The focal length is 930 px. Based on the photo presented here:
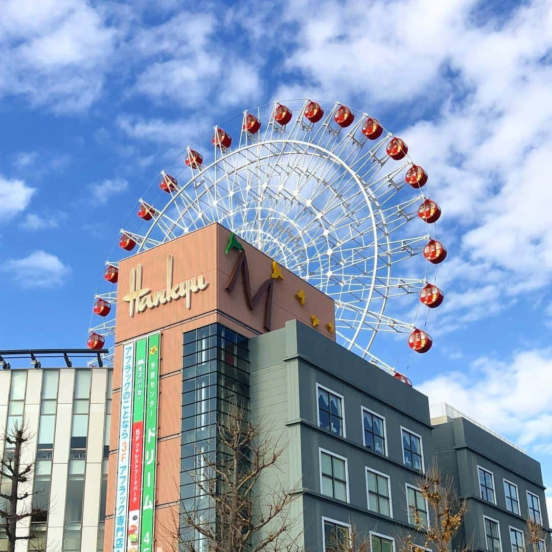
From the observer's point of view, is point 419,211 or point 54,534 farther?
point 419,211

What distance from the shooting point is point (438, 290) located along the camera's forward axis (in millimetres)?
55375

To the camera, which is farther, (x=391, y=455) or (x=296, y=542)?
(x=391, y=455)

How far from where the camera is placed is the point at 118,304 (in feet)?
150

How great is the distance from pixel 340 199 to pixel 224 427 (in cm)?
2112

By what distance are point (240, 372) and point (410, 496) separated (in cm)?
1088

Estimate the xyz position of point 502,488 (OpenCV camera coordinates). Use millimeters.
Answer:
(12943, 12155, 52969)

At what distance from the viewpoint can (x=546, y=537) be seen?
55.5 metres

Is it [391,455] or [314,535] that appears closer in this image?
[314,535]

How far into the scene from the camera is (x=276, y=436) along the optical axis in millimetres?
39438

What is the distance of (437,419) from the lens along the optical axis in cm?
5428

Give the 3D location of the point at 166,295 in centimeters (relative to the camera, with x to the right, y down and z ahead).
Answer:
(-517, 93, 4394)

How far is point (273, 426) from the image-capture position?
131ft

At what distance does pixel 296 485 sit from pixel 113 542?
8.80 meters

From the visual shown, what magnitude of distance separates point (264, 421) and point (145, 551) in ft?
24.1

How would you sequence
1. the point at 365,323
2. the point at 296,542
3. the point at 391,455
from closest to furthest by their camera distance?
the point at 296,542
the point at 391,455
the point at 365,323

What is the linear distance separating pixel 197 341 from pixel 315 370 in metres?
5.44

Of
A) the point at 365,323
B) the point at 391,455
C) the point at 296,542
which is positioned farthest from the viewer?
the point at 365,323

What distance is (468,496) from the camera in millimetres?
49438

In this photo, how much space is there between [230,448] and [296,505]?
3.57m

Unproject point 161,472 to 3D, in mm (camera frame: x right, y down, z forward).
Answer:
(-4929, 8458, 40031)

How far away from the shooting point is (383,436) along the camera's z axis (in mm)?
44656

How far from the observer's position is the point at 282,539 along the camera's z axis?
3644cm
